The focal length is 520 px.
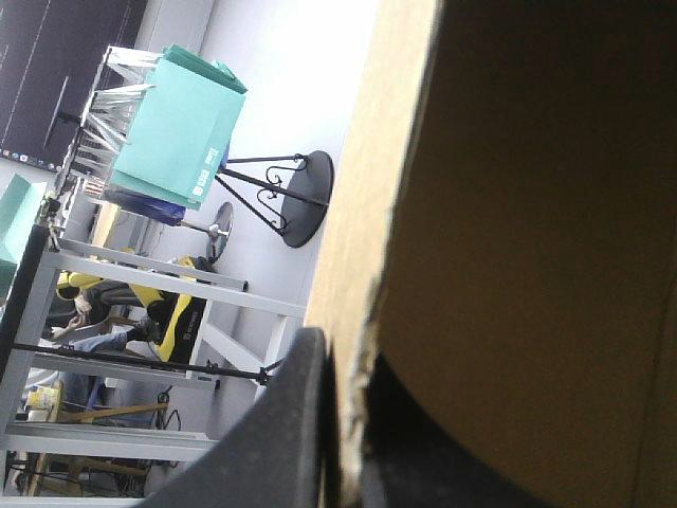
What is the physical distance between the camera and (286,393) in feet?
0.285

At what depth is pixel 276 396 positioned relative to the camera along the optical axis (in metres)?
0.086

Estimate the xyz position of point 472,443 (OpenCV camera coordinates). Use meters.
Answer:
(0.045, 0.071, 0.172)

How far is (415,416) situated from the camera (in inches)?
3.17

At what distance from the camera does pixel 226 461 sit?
0.222 feet

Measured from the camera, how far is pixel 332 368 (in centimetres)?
9.4

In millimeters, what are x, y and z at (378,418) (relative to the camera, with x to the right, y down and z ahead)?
(7, 29, 80)

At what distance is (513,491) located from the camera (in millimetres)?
61

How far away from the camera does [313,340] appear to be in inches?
4.22

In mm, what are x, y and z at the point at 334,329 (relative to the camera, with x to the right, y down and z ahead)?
(0, 20, 101)

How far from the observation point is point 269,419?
0.079 m

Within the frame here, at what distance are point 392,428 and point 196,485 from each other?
1.15 inches

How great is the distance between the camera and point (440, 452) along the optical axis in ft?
0.231
